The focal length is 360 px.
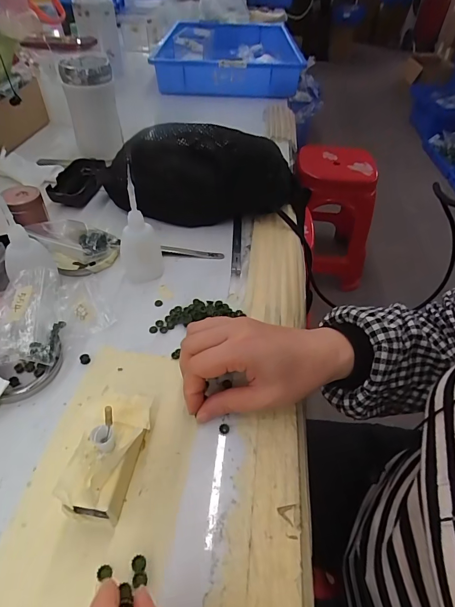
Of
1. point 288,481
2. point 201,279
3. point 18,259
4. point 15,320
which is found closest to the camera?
point 288,481

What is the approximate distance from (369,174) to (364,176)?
0.027m

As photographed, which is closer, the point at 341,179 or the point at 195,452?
the point at 195,452

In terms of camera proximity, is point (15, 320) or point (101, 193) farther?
point (101, 193)

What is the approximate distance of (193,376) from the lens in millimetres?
275

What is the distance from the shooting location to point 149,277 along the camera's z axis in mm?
421

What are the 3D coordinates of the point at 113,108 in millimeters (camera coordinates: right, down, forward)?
(-174, -298, 552)

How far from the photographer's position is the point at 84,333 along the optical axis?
35.3 cm

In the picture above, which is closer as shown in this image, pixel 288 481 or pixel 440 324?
pixel 288 481

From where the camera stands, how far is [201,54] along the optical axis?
3.807 feet

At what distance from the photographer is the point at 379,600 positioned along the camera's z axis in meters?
0.277

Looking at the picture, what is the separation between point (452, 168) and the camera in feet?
7.729

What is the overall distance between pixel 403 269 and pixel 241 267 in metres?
1.562

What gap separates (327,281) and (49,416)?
1.398 m

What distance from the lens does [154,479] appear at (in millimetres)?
265

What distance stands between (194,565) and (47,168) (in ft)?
1.880

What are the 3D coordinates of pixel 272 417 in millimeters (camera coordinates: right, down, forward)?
(37, 95, 301)

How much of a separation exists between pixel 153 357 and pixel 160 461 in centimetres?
9.9

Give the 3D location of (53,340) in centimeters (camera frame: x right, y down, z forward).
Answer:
(-15.7, 3.4, 32.7)

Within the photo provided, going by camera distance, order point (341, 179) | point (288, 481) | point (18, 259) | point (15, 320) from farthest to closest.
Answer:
point (341, 179), point (18, 259), point (15, 320), point (288, 481)

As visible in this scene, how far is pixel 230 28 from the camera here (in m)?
1.261

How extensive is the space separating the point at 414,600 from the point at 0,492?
30.3 centimetres

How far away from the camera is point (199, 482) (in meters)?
0.267
